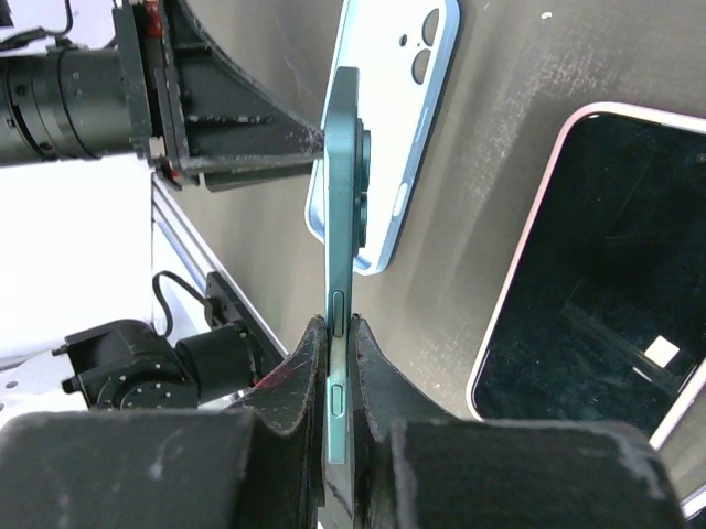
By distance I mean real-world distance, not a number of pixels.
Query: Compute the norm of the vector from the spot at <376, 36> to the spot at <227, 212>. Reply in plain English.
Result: Measured in 3D, the distance from the spot at <376, 36> to the spot at <227, 212> is 24.6cm.
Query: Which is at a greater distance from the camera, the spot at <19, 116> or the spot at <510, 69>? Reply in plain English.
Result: Depth comparison of the spot at <19, 116> and the spot at <510, 69>: the farther is the spot at <19, 116>.
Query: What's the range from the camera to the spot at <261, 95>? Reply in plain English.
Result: The spot at <261, 95> lies at roughly 23.3cm from the camera.
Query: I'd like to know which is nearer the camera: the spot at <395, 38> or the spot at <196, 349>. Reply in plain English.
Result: The spot at <395, 38> and the spot at <196, 349> differ in depth, and the closer of them is the spot at <395, 38>.
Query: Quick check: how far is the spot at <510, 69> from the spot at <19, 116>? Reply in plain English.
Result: A string stretched from the spot at <510, 69> to the spot at <19, 116> would measure 23.9cm.
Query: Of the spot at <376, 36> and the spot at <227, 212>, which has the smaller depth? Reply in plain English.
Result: Of the spot at <376, 36> and the spot at <227, 212>, the lower depth value goes to the spot at <376, 36>.
